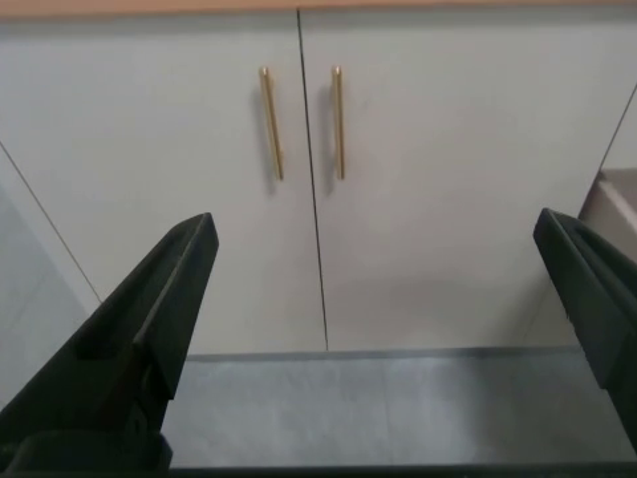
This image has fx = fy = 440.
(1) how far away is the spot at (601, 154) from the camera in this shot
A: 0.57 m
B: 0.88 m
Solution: A
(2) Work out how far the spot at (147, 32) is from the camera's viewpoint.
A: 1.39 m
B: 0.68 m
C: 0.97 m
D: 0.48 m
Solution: D
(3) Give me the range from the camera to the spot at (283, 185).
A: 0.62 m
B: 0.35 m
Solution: A
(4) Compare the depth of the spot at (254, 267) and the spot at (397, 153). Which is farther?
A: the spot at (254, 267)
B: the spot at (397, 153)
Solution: A
